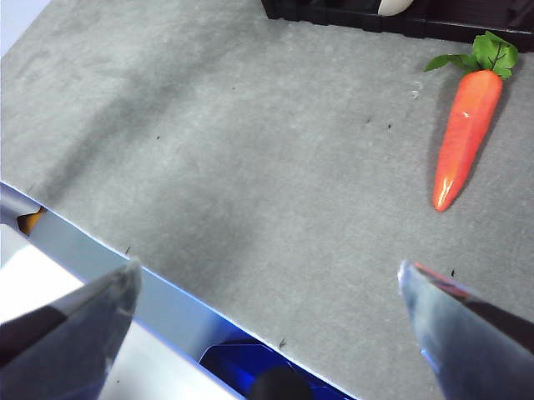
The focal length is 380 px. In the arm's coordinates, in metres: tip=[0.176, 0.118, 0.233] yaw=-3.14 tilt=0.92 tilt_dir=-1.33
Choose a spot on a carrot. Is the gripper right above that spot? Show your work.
Carrot: pixel (465, 138)
Where the gripper would land: (346, 353)
Gap right in the image ≈ 0.125 m
Gap up in the image ≈ 0.173 m
Image right, in the arm's axes = (cos(yaw), sin(yaw)) = (cos(-3.14), sin(-3.14)) = (-1.000, -0.002)
Image up, in the arm's axes = (-sin(yaw), cos(yaw)) = (0.002, -1.000)
Move = gap right × image right + gap up × image up = 0.125 × (-1.000, -0.002) + 0.173 × (0.002, -1.000) = (-0.125, -0.173) m
Goal = tip + move = (0.176, 0.118) + (-0.125, -0.173) = (0.051, -0.055) m
Length of the move = √((-0.125)² + (-0.173)²) = 0.213 m
Lined up (within 0.02 m)? 0.213 ≥ 0.02, so no
